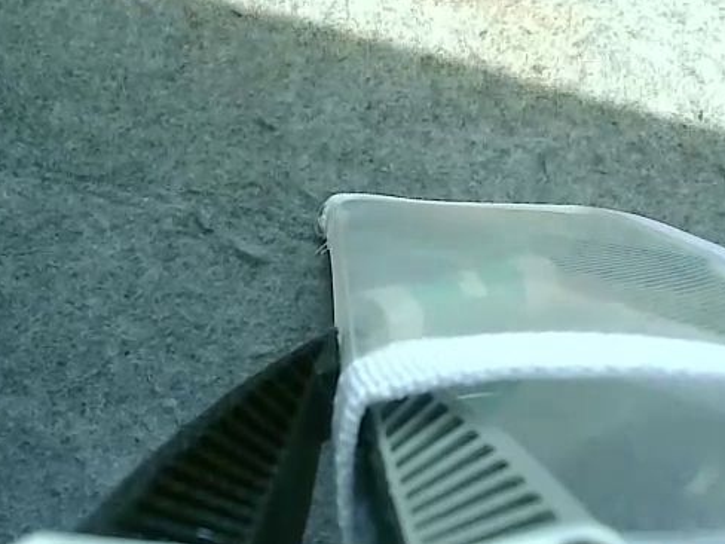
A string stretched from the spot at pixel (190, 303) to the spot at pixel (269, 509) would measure 21.1 cm.
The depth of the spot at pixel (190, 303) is 29.5 cm.
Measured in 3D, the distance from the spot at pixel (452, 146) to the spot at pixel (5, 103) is 20.3 cm.
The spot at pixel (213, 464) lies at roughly 10.0 cm from the camera.
